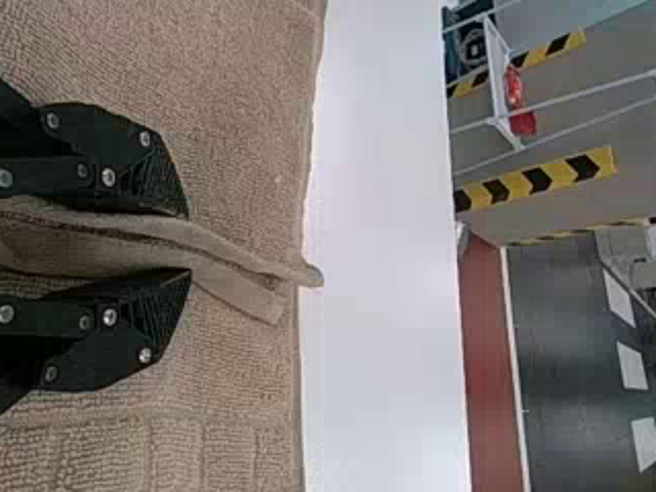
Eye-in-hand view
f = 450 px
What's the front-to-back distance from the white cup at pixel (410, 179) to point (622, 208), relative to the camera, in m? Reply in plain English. This image doesn't seem to have a white cup in it.
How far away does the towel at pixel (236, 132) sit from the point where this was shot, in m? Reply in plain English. Maybe 0.25 meters.
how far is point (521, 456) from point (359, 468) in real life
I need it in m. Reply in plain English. About 2.82 meters.
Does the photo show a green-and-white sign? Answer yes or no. No
